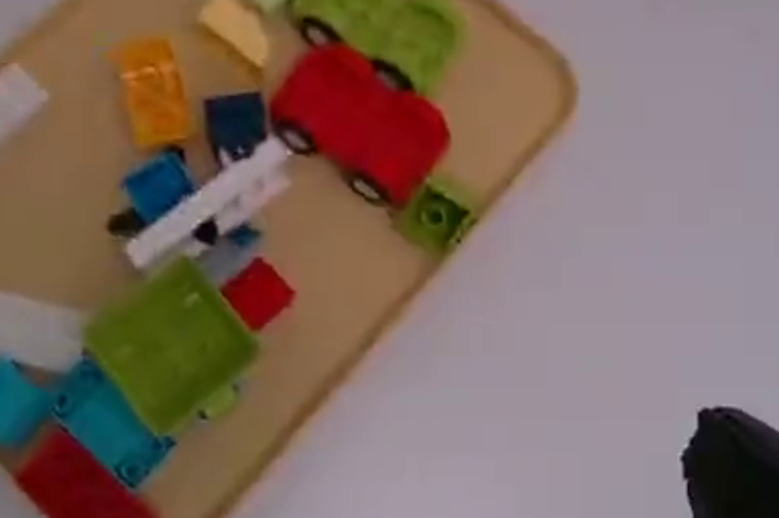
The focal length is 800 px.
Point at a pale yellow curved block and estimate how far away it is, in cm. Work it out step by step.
Position in the image: (236, 29)
Endpoints: (207, 3), (272, 51)
Size in pixels = sqrt((272 - 207)**2 + (51 - 3)**2) = 81 px
Real size ~ 4.7 cm
Distance = focal length * real size / size in pixels = 800 * 4.7 / 81 = 46.4 cm
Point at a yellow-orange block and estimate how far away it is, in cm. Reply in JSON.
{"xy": [155, 94], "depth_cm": 43.7}
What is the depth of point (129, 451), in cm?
38.1
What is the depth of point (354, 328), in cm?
42.6
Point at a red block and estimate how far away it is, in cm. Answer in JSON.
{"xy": [86, 496], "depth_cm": 37.3}
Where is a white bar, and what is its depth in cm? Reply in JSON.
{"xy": [210, 202], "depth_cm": 40.2}
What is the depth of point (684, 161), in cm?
47.5
